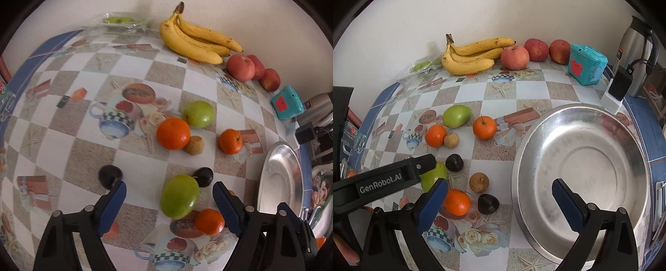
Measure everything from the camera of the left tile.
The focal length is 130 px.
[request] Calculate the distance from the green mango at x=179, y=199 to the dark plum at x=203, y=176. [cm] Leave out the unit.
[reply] 4.6
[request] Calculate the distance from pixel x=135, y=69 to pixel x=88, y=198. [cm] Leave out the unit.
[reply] 21.7
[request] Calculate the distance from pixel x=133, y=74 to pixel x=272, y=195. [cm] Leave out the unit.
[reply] 35.2
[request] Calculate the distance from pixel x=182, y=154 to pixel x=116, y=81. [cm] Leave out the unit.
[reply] 16.1
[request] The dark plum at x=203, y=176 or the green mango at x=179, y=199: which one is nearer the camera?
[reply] green mango
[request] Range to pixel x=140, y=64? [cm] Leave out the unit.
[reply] 20.0
